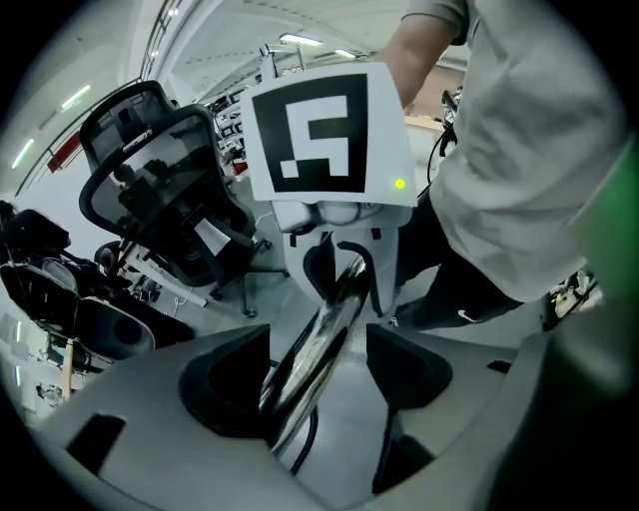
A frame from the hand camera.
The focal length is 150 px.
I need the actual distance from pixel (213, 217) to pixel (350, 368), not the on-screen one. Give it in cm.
102.3 cm
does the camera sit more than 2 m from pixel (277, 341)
Nope
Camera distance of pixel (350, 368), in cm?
71.8 cm
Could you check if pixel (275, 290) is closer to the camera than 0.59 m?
Nope
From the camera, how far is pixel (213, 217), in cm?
53.5 cm
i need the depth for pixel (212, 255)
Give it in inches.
22.5 in
